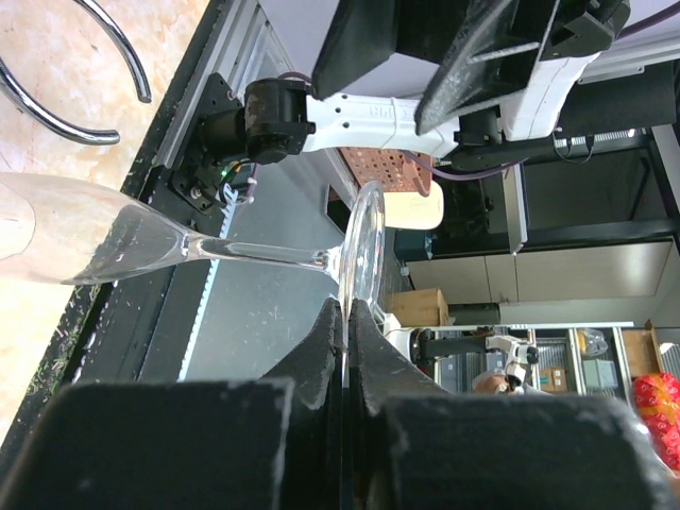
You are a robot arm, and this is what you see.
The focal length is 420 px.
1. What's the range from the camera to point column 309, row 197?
0.82 m, roughly.
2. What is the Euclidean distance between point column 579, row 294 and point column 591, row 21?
Looks like 4.63 m.
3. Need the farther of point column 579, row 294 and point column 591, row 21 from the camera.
Point column 579, row 294 is more distant.
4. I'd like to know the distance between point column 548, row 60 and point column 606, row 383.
3.66 m or so.
